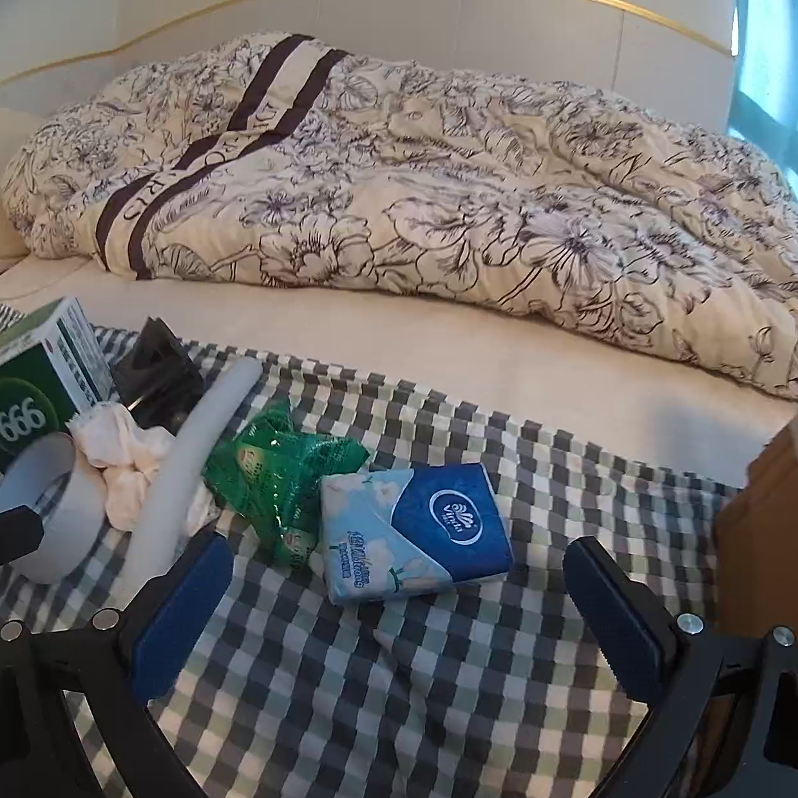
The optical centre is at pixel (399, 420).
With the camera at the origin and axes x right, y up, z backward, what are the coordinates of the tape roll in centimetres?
(-15.4, -4.9, -13.6)
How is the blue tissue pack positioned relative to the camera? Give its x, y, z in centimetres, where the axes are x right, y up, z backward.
(0.1, -4.2, -15.0)
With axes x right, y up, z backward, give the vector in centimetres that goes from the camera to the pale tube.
(-10.4, -4.9, -14.5)
